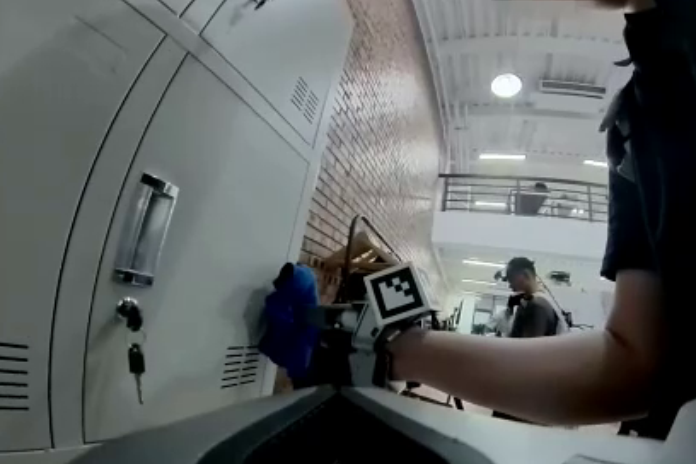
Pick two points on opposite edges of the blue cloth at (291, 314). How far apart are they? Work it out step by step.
Actual size: about 15.2 cm
Edge pixels: (285, 368), (298, 264)
Size in the image = sqrt((298 - 285)^2 + (368 - 264)^2) = 105 px
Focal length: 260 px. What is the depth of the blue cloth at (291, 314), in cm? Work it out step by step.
Depth = focal length * actual size / size in the image = 260 * 15.2 / 105 = 37.6 cm
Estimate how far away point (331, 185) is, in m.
1.356
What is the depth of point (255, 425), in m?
0.073
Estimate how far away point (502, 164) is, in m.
4.840
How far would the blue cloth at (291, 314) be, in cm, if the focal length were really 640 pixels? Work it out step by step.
Depth = focal length * actual size / size in the image = 640 * 15.2 / 105 = 92.6 cm
